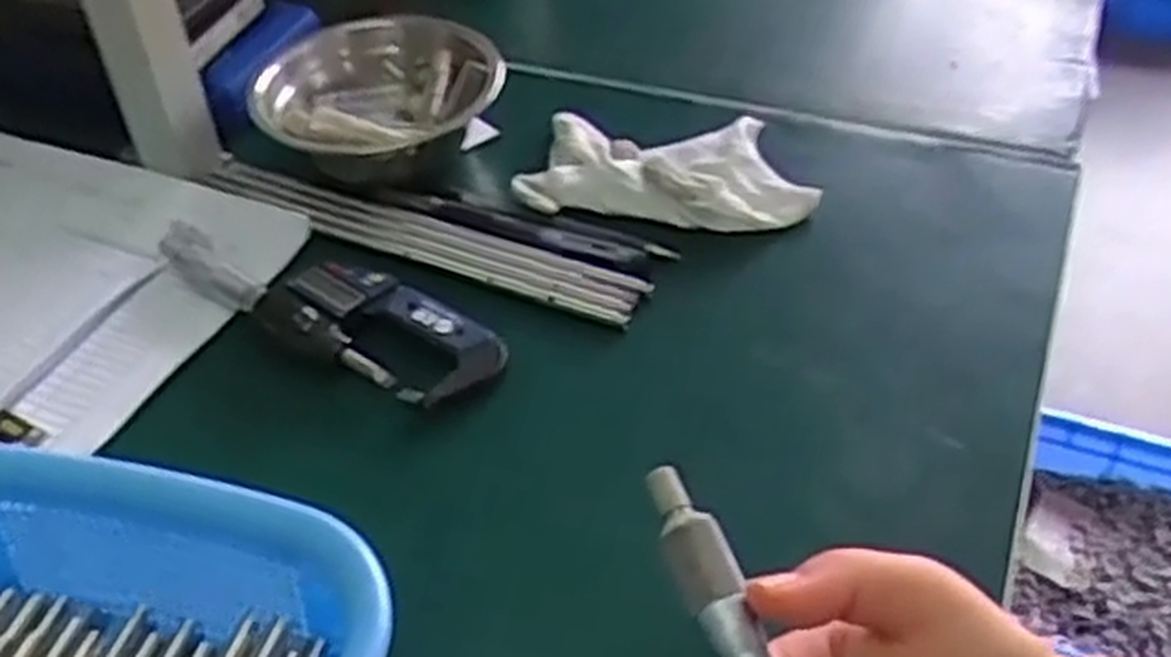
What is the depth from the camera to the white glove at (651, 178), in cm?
60.2
